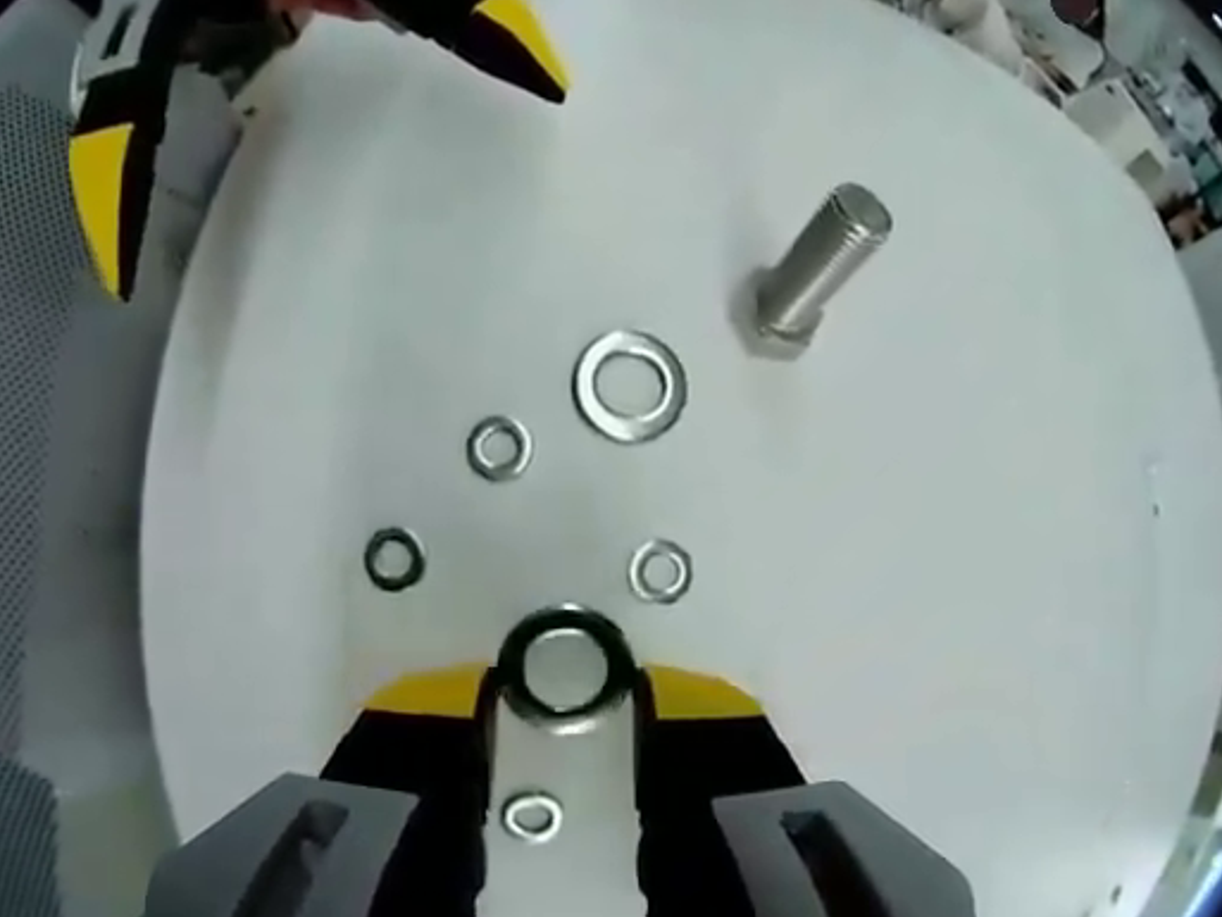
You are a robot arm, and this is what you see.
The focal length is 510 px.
Compared to the large bolt, is the washer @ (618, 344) more to the left or to the right in this photo?
Answer: left
Do you think the washer is narrow enough for the gripper fingers if they open to 8 cm?
Answer: yes
Quick one: is the large bolt closer to the lens than the washer, or farther?
Answer: closer
